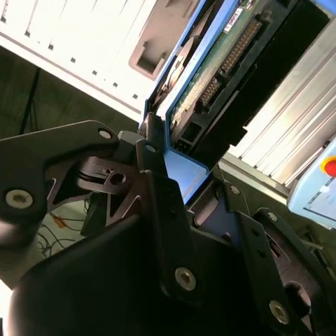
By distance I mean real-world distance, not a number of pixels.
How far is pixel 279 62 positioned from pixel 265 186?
1.692 ft

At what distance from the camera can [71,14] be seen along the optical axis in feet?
1.38

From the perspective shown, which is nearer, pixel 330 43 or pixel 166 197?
pixel 166 197

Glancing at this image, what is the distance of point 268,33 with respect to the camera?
106 millimetres

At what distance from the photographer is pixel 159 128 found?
144mm

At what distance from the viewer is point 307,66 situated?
0.46m

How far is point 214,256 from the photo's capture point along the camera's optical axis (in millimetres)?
87

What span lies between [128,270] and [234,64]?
90 mm

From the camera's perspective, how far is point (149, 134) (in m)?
0.13

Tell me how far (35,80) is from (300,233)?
1.73 m

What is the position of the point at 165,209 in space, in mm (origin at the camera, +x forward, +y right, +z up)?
(83, -1, -12)

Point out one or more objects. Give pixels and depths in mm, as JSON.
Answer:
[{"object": "disk", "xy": [215, 63], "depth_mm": 122}]

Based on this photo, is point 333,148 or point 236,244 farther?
point 333,148

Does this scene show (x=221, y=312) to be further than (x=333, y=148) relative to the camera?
No

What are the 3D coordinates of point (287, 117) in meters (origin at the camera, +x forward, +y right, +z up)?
(0.510, 0.218, 0.093)

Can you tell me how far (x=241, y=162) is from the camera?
1.840 feet

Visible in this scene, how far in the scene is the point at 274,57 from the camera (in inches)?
4.31
